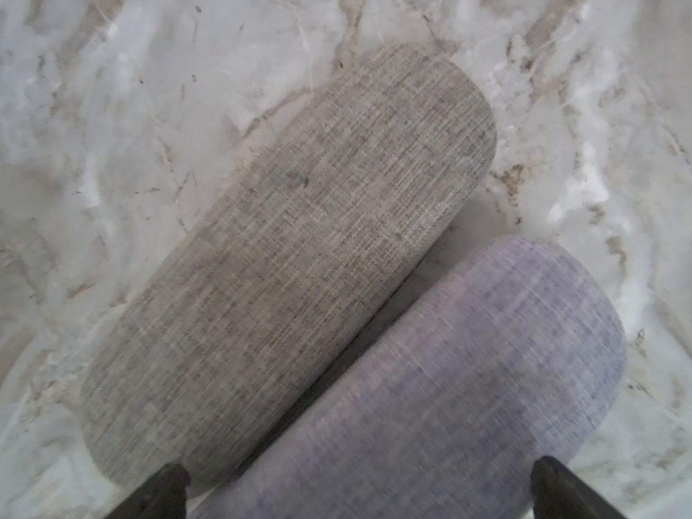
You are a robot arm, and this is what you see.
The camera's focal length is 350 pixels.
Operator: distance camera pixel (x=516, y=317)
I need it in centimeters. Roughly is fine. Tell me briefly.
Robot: Looking through the camera, pixel (x=516, y=317) is about 9 cm away.
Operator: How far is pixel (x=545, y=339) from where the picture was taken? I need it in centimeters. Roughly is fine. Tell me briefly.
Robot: Pixel (x=545, y=339) lies at roughly 9 cm from the camera.
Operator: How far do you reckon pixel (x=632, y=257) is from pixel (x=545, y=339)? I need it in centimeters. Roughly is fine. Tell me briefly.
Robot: distance from pixel (x=632, y=257) to pixel (x=545, y=339) is roughly 7 cm
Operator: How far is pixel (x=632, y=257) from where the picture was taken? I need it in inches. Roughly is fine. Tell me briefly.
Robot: The depth of pixel (x=632, y=257) is 5 in.
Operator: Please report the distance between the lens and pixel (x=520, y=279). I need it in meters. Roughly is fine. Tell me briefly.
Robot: Pixel (x=520, y=279) is at a depth of 0.10 m.
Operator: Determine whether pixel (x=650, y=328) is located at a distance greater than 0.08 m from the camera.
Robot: yes
